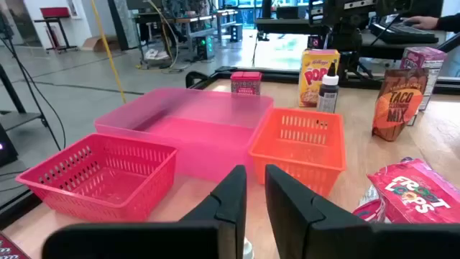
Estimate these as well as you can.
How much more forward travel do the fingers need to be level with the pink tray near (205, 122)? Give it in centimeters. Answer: 37.3 centimeters
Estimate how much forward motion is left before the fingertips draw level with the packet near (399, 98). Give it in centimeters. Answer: 26.5 centimeters
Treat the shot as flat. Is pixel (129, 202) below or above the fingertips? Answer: Below
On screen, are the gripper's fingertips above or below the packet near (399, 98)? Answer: Below
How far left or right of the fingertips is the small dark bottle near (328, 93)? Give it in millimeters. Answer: Right: 169 millimeters
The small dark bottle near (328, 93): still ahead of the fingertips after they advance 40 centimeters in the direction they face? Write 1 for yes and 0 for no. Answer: 0
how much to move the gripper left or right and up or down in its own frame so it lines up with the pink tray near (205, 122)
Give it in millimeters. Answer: Left: 68 millimeters; down: 95 millimeters
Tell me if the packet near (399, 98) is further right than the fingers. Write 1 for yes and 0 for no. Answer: 1
